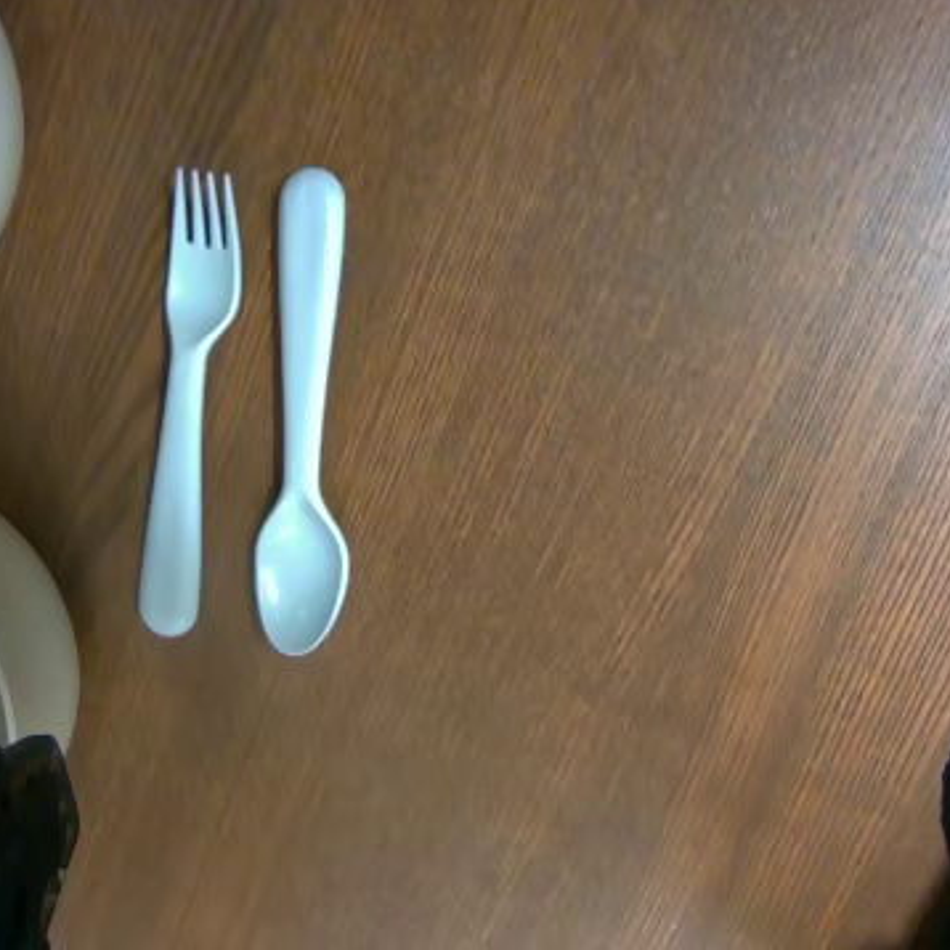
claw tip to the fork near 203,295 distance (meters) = 0.236
